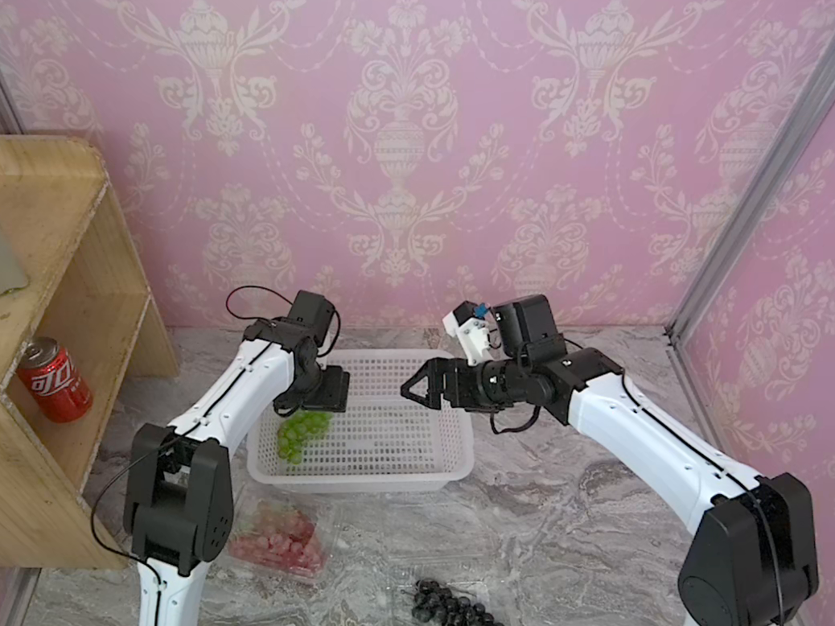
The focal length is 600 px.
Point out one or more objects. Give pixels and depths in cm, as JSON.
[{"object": "black grape bunch", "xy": [459, 618], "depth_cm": 83.5}, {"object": "red cola can", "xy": [62, 394], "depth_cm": 77.4}]
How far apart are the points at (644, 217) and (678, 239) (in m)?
0.097
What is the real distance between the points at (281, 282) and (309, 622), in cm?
63.1
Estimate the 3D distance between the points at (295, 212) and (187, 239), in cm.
21.2
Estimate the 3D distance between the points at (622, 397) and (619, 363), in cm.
63.7
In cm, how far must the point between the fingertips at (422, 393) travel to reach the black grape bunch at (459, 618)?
31.8
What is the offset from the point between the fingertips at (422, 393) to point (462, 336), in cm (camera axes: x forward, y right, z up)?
-6.0, 4.8, 7.7
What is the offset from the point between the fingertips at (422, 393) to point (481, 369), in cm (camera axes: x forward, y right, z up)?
-9.7, 6.6, 3.2
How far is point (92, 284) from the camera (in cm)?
97.5
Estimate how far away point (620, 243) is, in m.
1.101
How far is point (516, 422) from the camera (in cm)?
108.8
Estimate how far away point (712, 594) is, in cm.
49.6
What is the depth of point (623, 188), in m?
1.012
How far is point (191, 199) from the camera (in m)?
1.033
